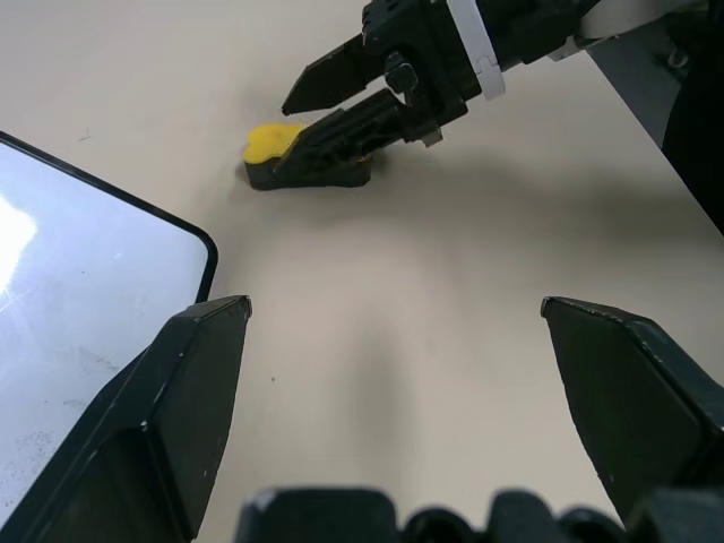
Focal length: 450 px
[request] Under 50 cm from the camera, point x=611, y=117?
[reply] yes
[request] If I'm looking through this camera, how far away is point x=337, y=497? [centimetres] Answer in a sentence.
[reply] Along the camera's viewing axis, point x=337, y=497 is 5.1 cm out.
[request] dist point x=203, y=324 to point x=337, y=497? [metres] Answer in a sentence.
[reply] The Euclidean distance from point x=203, y=324 to point x=337, y=497 measures 0.038 m.
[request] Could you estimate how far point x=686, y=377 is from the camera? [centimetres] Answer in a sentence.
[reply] Along the camera's viewing axis, point x=686, y=377 is 6.4 cm out.
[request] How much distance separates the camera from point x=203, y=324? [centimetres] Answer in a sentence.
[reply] The distance from the camera to point x=203, y=324 is 7.5 cm.
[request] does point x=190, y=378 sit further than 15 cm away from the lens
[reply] no
